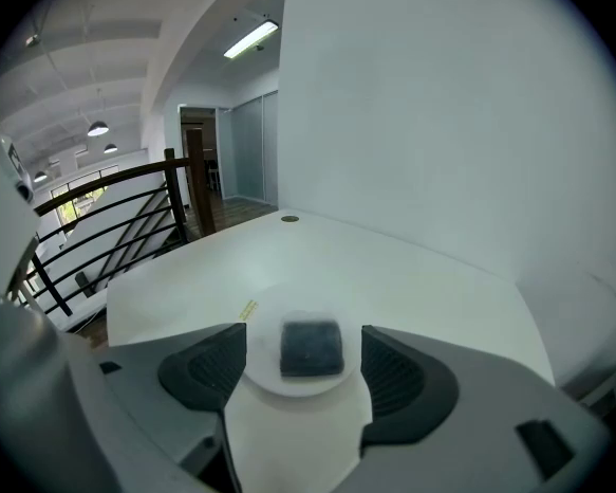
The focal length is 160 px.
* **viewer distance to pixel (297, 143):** 49.1 cm
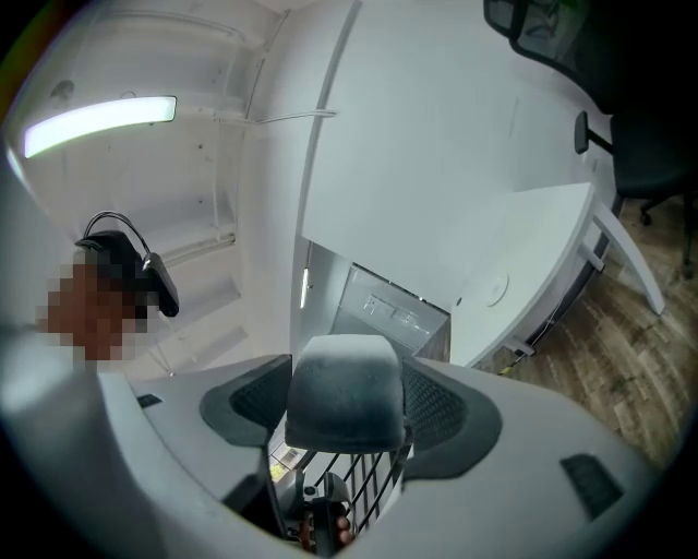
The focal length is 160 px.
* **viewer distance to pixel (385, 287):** 380.3 cm
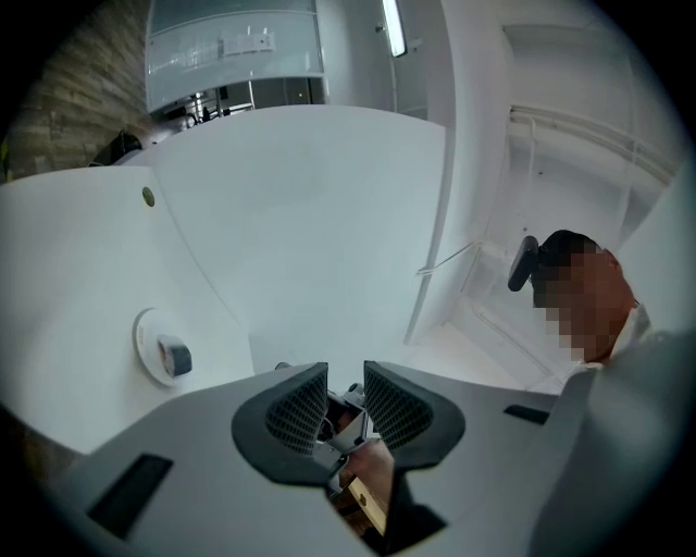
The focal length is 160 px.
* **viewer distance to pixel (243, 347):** 60.4 cm
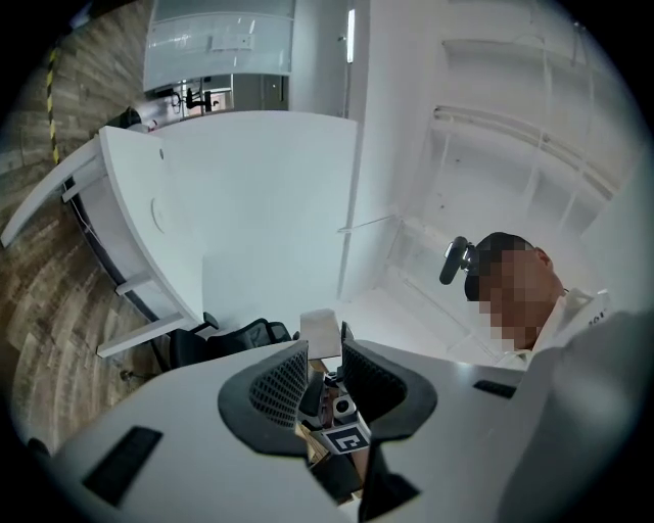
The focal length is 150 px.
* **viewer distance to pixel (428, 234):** 183.5 cm
